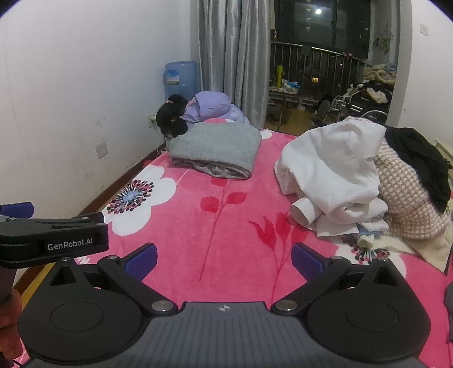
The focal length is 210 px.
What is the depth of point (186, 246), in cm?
37.7
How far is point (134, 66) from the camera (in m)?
1.113
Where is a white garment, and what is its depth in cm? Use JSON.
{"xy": [328, 165], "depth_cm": 44.8}
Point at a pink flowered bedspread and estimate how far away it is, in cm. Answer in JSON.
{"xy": [224, 237], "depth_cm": 39.6}
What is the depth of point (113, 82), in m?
1.011
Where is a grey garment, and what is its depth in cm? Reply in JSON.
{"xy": [217, 150], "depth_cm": 55.9}
